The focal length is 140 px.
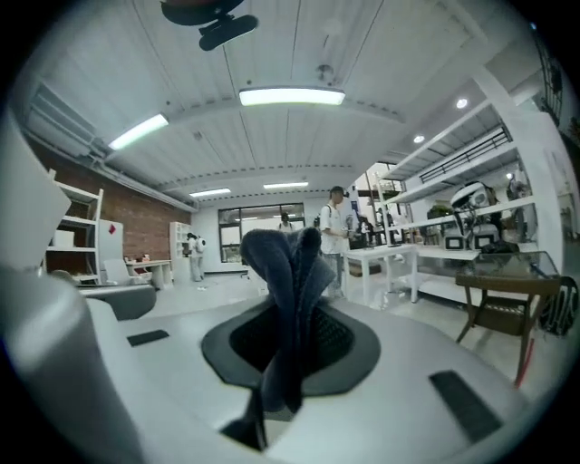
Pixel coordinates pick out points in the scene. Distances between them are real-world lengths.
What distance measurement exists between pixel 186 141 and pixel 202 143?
315mm

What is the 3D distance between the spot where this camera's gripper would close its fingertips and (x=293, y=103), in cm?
212.9

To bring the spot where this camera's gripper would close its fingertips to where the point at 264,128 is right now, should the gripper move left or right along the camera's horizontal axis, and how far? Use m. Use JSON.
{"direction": "left", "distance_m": 0.513}

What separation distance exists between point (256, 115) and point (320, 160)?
6.369 feet

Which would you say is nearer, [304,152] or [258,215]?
[304,152]

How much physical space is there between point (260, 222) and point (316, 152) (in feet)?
10.392

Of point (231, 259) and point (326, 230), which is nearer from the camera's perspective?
point (326, 230)

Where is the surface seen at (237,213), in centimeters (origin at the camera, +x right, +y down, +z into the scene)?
(-214.0, -54.5, 493.7)

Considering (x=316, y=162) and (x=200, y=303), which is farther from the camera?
(x=316, y=162)

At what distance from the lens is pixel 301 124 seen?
2.016 meters

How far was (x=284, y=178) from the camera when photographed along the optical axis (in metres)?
4.025

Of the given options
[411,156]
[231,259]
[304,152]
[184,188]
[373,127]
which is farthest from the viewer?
[231,259]

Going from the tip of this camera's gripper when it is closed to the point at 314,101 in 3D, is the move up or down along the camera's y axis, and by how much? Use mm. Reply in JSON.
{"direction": "up", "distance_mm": 1539}

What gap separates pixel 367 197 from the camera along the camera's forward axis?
578.8cm

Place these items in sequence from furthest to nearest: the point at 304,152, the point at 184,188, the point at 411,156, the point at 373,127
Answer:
the point at 184,188, the point at 304,152, the point at 373,127, the point at 411,156

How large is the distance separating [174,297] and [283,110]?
403.8 cm

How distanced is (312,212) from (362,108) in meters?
3.893

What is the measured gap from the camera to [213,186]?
3.818m

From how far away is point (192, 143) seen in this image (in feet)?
6.479

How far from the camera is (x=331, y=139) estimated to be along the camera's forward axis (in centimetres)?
241.4

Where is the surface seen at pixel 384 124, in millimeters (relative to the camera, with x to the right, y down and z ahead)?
(1650, -1887, 1861)

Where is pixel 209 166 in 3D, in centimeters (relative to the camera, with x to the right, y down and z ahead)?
(-203.2, -148.0, 281.3)

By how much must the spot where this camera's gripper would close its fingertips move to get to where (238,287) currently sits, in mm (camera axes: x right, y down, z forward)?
(-1359, 1425, 2956)

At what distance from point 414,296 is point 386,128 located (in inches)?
112.71

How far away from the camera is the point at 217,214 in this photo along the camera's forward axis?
487.0 cm

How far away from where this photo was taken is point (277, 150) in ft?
8.829

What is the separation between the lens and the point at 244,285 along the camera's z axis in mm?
3315
